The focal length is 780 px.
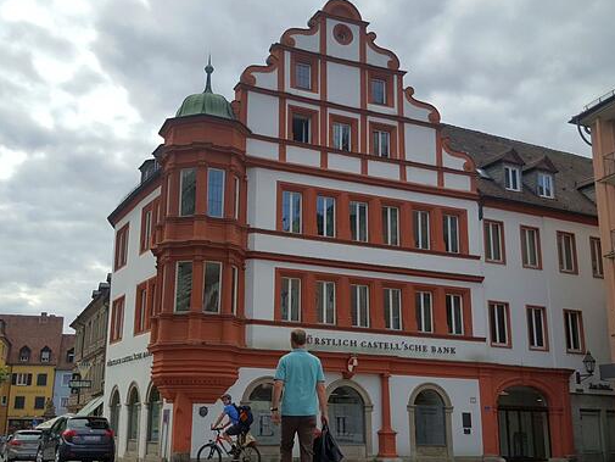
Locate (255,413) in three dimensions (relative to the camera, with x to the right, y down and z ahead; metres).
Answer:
(-1.83, 6.40, 27.13)

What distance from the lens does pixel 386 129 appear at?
32.2m

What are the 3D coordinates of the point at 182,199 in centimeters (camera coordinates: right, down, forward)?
(-446, -113, 2756)

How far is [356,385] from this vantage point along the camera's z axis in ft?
94.9

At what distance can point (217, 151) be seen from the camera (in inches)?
1091

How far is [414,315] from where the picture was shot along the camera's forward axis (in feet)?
101

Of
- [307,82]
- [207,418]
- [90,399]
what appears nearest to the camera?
[207,418]

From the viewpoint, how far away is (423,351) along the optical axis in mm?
30542

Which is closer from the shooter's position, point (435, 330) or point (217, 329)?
point (217, 329)

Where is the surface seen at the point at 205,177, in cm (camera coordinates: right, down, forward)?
(-363, -190, 2754)

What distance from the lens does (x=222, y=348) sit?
2607cm

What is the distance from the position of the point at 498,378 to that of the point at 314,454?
24.7m

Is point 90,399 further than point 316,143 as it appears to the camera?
Yes

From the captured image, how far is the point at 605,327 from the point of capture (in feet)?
117

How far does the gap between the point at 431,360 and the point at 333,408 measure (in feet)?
15.0

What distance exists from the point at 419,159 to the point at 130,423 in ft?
52.3

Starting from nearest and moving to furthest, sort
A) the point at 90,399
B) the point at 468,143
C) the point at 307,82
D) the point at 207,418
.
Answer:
the point at 207,418 < the point at 307,82 < the point at 468,143 < the point at 90,399

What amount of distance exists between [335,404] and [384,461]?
2690 millimetres

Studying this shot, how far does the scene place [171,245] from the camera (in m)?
26.9

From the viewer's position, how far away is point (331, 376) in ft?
93.5

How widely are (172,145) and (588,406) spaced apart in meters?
20.9

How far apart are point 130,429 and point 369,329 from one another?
10350mm
